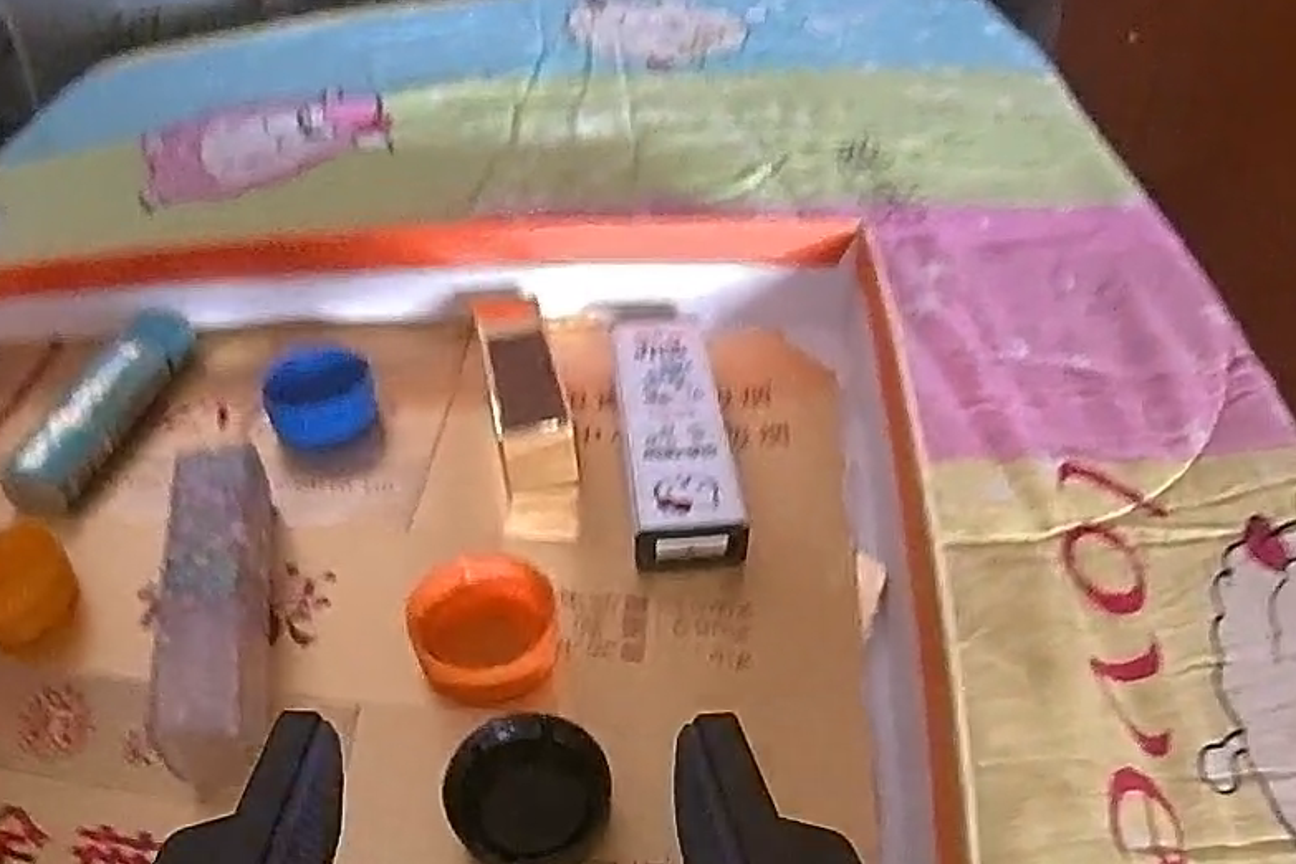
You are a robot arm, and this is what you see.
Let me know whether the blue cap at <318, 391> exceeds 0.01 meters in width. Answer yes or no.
Yes.

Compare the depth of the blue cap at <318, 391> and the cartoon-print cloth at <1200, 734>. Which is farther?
Farther: the blue cap

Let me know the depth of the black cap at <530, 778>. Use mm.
I'd say 177 millimeters.

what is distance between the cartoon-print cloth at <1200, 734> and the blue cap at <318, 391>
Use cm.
My estimate is 22.9 centimeters.

